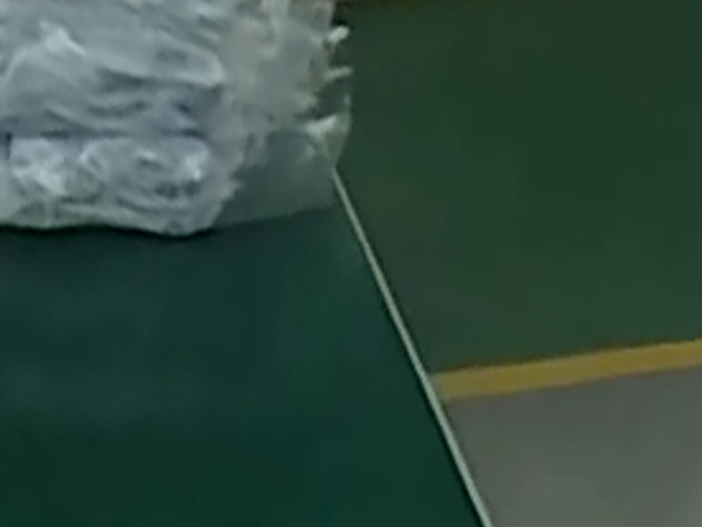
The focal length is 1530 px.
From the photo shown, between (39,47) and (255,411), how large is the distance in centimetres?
22.8

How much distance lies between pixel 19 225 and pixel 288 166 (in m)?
0.159

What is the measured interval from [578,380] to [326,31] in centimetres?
111.9

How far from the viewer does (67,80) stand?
81.9 cm

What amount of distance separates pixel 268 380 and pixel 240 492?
64 mm

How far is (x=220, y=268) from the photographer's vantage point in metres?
0.841

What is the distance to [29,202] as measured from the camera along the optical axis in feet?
2.834

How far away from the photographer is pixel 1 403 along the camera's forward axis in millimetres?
883

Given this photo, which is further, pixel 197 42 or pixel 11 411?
pixel 11 411

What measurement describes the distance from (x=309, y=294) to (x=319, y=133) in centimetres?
16.2

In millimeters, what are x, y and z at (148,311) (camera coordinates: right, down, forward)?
(-113, 27, 856)

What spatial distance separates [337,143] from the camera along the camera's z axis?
953mm

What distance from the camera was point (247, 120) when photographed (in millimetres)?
829

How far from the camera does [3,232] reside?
87.5 centimetres

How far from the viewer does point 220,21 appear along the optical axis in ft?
2.705

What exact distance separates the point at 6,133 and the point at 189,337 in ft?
0.501

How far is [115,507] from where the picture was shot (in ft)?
2.819

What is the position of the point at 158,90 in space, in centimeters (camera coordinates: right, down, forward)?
(-10.2, -9.2, 81.7)

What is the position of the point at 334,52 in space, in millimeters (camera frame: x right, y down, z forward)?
(-11, -132, 963)
